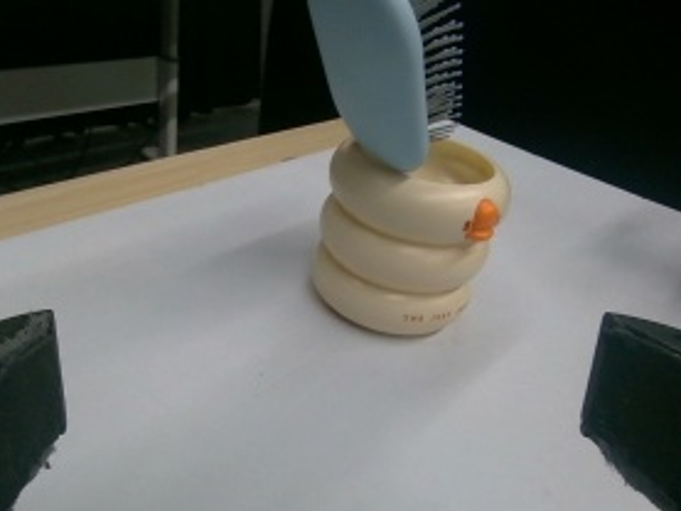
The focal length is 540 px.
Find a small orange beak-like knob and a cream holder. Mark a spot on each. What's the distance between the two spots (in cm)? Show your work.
Small orange beak-like knob: at (480, 227), depth ~ 27.3 cm
Cream holder: at (411, 222), depth ~ 27.5 cm
Offset across the image ~ 3.5 cm
Depth offset = 27.5 - 27.3 = 0.2 cm
Straight-line distance = sqrt(offset across the image**2 + depth offset**2) = sqrt(3.5**2 + 0.2**2) = 3.5 cm
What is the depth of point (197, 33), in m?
2.203
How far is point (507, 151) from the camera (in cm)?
62.9
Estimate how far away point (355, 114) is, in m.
0.259
